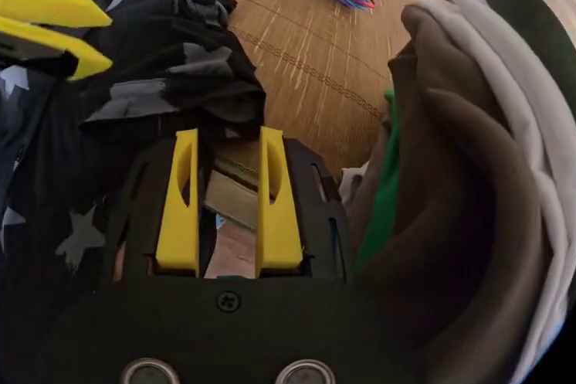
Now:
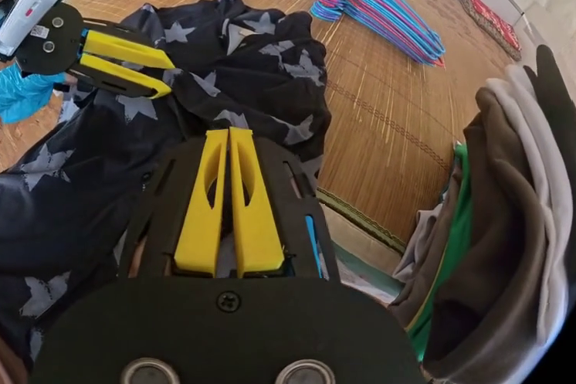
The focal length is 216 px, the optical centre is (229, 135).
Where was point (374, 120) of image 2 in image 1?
[282, 64]
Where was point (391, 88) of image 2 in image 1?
[309, 31]
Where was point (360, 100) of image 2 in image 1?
[264, 43]
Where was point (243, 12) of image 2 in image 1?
out of view
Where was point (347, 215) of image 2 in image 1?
[239, 177]
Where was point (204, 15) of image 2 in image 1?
out of view
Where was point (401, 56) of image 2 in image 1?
[329, 0]
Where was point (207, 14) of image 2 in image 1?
out of view
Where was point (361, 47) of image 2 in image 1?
out of view
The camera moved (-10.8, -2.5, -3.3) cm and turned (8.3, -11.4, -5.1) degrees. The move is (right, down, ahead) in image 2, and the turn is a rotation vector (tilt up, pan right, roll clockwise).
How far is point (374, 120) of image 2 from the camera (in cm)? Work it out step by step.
Same point in image 1: (282, 64)
Lens distortion: too large to triangulate
Depth by eye ~ 32.9 cm
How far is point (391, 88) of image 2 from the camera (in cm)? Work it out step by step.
Same point in image 1: (309, 31)
Lens distortion: too large to triangulate
Depth by eye ~ 37.1 cm
